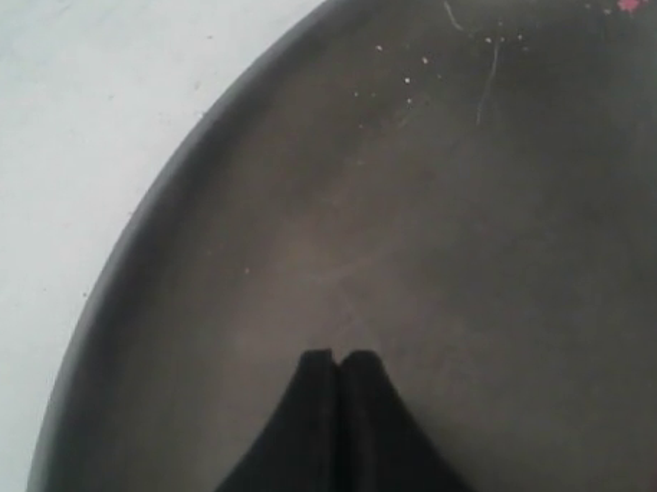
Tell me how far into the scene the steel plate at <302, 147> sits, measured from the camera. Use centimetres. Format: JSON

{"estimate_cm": 16}

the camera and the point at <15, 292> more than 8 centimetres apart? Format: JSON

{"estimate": true}

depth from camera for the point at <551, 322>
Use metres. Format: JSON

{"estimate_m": 0.14}

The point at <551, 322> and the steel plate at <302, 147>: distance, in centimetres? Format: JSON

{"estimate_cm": 7}

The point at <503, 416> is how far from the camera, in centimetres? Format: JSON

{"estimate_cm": 13}

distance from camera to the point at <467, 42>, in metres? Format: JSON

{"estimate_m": 0.16}

